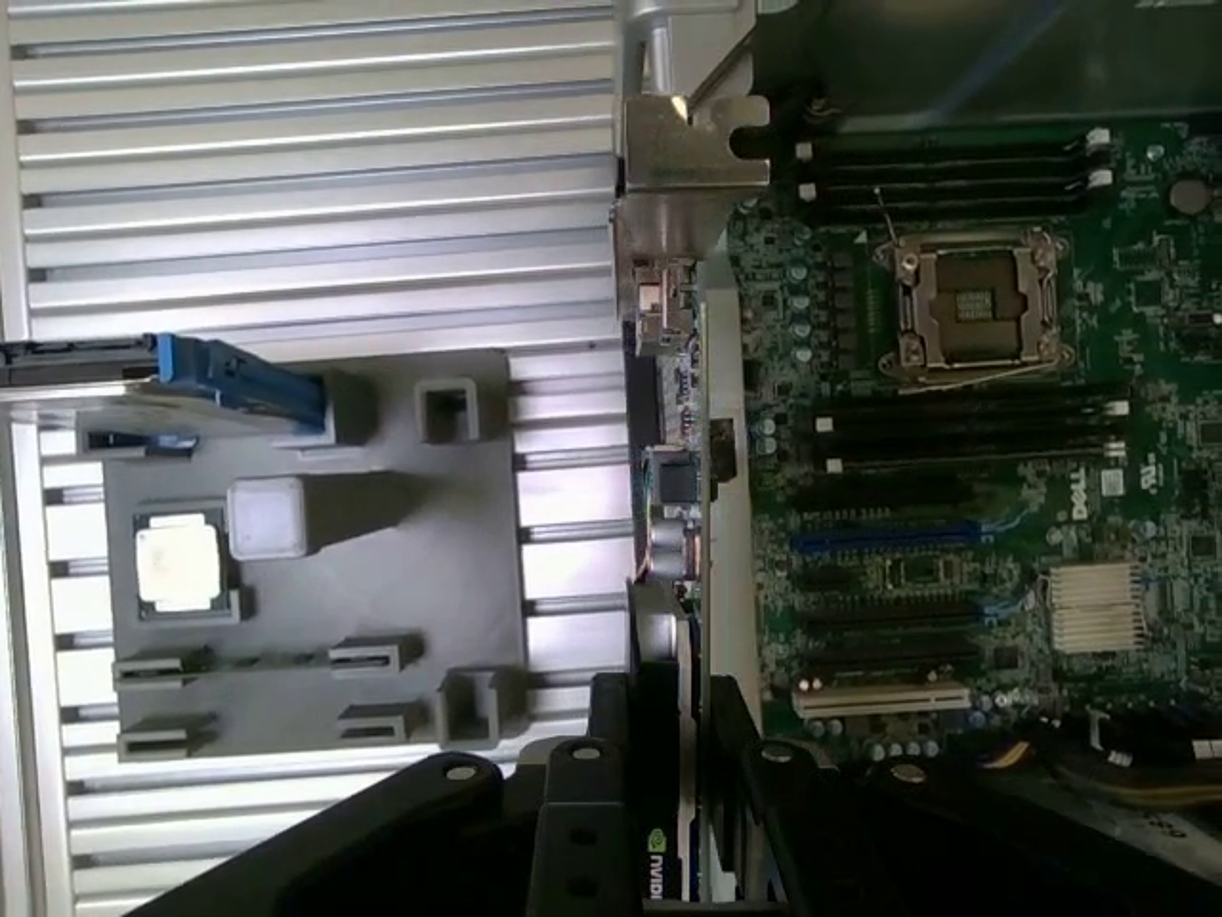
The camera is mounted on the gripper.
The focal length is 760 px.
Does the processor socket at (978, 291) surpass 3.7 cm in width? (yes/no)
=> yes
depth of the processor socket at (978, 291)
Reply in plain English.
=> It's roughly 38.2 cm from the lens.
